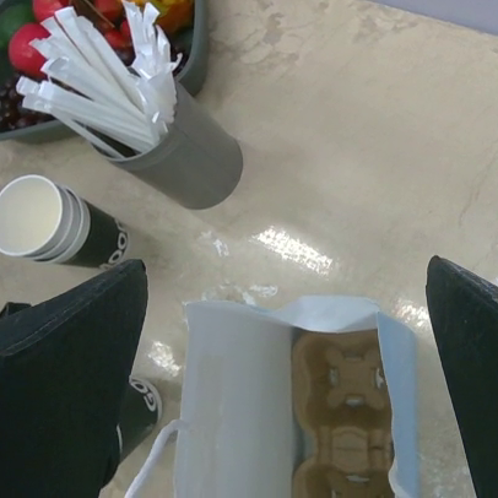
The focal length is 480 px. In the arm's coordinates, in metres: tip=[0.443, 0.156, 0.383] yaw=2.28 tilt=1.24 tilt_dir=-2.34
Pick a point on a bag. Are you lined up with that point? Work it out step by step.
Bag: pixel (243, 443)
Where the gripper would land if lowered straight down: (347, 315)
Gap right in the image ~ -0.088 m
Gap up in the image ~ -0.069 m
Image right, in the arm's axes = (cos(yaw), sin(yaw)) = (cos(2.28), sin(2.28)) = (-0.651, 0.759)
Image up, in the arm's axes = (-sin(yaw), cos(yaw)) = (-0.759, -0.651)
Move = gap right * image right + gap up * image up = -0.088 * (-0.651, 0.759) + (-0.069) * (-0.759, -0.651) = (0.110, -0.022) m
New position = tip + move = (0.443, 0.156) + (0.110, -0.022) = (0.553, 0.134) m
Distance to move = sqrt(0.110**2 + (-0.022)**2) = 0.112 m
Lined up (within 0.02 m)? 0.112 >= 0.02, so no
